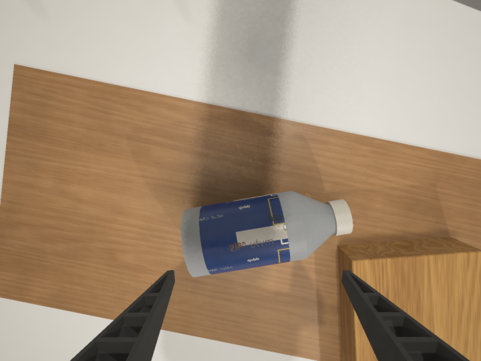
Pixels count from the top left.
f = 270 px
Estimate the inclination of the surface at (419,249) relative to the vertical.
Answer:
0°.
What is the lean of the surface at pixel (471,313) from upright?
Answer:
90°.
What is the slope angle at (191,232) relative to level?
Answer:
32°.
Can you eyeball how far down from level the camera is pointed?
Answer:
83°.
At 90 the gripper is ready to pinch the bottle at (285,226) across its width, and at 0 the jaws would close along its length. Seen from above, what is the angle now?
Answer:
10°.
